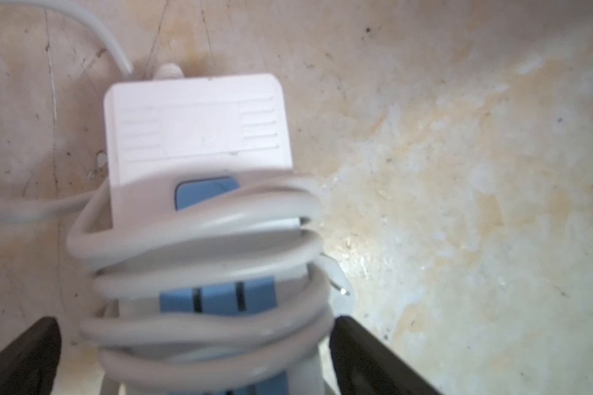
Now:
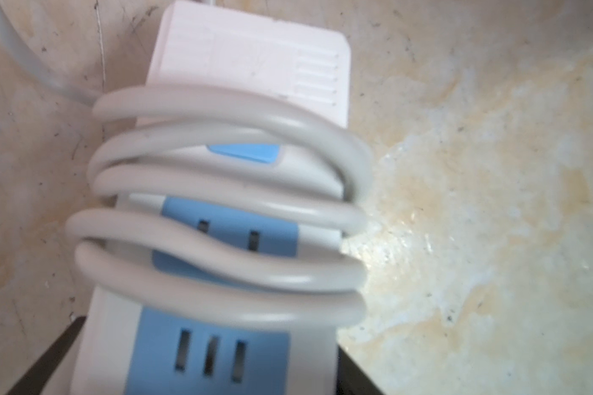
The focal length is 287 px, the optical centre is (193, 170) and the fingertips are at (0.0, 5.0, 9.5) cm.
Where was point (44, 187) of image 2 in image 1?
out of view
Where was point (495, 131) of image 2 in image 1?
[419, 162]
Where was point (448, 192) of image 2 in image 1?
[380, 218]
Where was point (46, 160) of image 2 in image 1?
out of view
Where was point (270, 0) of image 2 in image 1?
[213, 43]
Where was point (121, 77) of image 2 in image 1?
[73, 115]
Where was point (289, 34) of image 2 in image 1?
[226, 89]
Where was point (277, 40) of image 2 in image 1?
[216, 99]
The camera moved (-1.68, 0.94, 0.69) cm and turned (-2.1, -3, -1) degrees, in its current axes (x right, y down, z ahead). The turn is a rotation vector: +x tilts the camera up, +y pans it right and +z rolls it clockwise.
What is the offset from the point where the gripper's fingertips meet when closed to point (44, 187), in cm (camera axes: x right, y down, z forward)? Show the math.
In image 1: out of view, so can't triangulate
Estimated depth ≈ 12.9 cm
Right of the camera = (x - centre x) × depth / focal length = (44 - 193) × 12.9 / 287 = -6.7 cm
Down from the camera = (y - centre y) × depth / focal length = (187 - 170) × 12.9 / 287 = 0.8 cm
From the fingertips = (right, down, depth) - fingertips = (-6.7, 0.8, 12.9) - (0.0, 5.0, 9.5) = (-6.7, -4.2, 3.4) cm
Would closing now pinch that exact spot? no
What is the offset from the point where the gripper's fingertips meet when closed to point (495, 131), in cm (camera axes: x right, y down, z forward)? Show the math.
In image 1: (419, 162)
Lens distortion: small
Without the rotation = (419, 162) rotated by (2.1, 3, 1) degrees = (445, 155)
Shift in x = 445 - 495 = -50 px
Pixels from centre = 445 - 193 = 252 px
Depth = (focal length × move right - pixels from centre × move ahead) / shift = (287 × (-1.68) - 252 × 0.69) / (-50) = (-482.16 - 173.88) / (-50) = -656.04 / (-50) = 13.1 cm
Right of the camera = (x - centre x) × depth / focal length = (495 - 193) × 13.1 / 287 = 13.8 cm
Down from the camera = (y - centre y) × depth / focal length = (131 - 170) × 13.1 / 287 = -1.8 cm
From the fingertips = (right, down, depth) - fingertips = (13.8, -1.8, 13.1) - (0.0, 5.0, 9.5) = (13.8, -6.8, 3.6) cm
Would closing now pinch that exact spot? no
